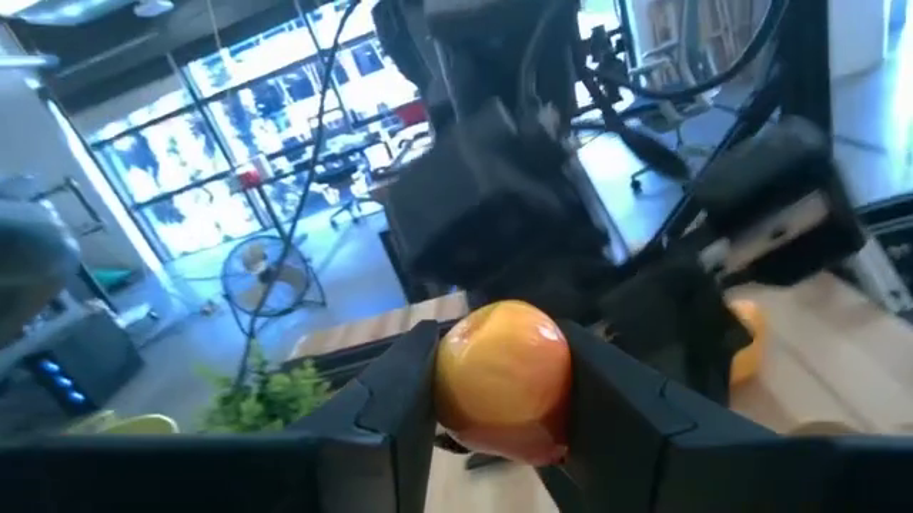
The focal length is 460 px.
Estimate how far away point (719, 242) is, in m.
0.15
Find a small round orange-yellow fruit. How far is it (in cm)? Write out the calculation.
Position in the image: (502, 374)
Edge pixels: (498, 455), (508, 300)
Apparent size = sqrt((508 - 498)^2 + (455 - 300)^2) = 155 px
Actual size ≈ 3.0 cm
Depth = focal length * actual size / apparent size = 460 * 3.0 / 155 = 8.9 cm
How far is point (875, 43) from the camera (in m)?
3.39
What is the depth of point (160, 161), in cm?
453.7
